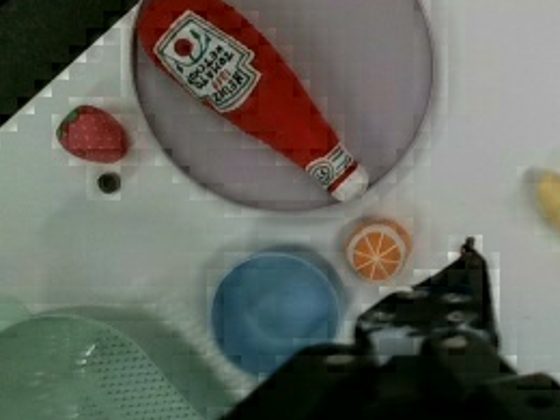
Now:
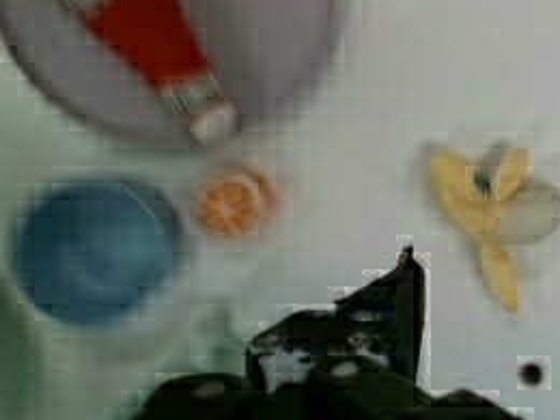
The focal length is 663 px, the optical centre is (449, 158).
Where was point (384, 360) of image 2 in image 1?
on the gripper
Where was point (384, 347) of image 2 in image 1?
on the gripper
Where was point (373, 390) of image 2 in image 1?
on the gripper
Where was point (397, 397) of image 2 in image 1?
on the gripper
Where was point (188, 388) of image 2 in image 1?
on the gripper
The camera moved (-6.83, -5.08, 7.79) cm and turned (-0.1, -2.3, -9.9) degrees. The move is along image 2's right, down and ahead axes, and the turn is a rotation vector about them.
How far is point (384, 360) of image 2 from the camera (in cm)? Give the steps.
In image 1: it moves with the camera, so can't triangulate
Depth ≈ 11.0 cm
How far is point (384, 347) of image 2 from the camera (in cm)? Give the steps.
In image 1: it moves with the camera, so can't triangulate
Depth ≈ 11.2 cm
